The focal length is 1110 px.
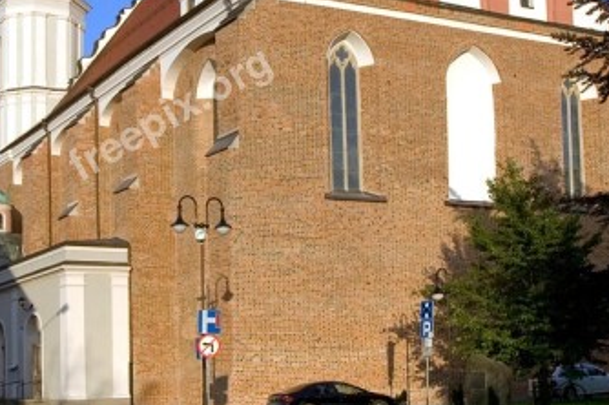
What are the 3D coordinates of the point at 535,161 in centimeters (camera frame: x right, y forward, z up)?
(771, 3797, 139)

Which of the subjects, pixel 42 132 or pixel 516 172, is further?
pixel 42 132

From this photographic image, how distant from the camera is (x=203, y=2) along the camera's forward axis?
1334 inches

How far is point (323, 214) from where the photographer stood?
107ft

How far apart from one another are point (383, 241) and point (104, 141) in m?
15.0

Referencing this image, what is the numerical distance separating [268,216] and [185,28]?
768cm

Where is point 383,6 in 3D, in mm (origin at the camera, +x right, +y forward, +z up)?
(2435, 34487, 6073)

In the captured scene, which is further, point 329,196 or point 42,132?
point 42,132

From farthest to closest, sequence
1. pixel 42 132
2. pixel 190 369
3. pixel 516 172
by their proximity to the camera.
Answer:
pixel 42 132 > pixel 190 369 > pixel 516 172

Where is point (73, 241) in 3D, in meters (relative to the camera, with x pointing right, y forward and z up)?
(-7.98, 37.93, -1.36)

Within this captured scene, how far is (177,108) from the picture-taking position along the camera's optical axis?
125 feet

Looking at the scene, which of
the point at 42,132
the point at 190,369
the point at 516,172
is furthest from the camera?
the point at 42,132

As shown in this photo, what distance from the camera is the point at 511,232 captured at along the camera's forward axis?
1134 inches

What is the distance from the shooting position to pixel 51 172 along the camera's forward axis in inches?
2008

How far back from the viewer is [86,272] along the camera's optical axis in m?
37.6

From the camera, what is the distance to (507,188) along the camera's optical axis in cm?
2963

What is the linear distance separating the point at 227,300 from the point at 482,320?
7.37 metres

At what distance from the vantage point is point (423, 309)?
28.9m

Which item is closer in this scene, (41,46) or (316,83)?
(316,83)

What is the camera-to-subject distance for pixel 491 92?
37.3m

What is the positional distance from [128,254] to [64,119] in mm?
12725

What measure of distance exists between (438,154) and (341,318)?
21.3 ft

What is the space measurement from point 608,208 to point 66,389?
61.0ft
